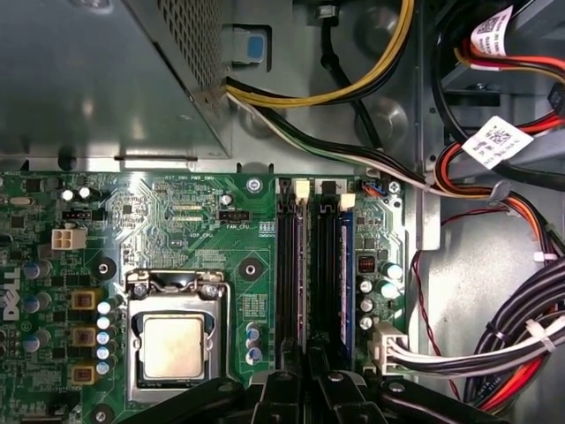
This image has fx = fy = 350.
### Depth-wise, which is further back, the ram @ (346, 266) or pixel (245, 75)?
pixel (245, 75)

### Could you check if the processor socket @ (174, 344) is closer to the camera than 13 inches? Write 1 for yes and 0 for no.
1

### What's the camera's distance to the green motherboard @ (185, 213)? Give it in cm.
18.1 centimetres

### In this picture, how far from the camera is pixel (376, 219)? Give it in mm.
183 millimetres

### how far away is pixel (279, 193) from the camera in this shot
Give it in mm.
178 millimetres

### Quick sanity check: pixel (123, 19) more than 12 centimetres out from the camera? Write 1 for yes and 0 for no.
0

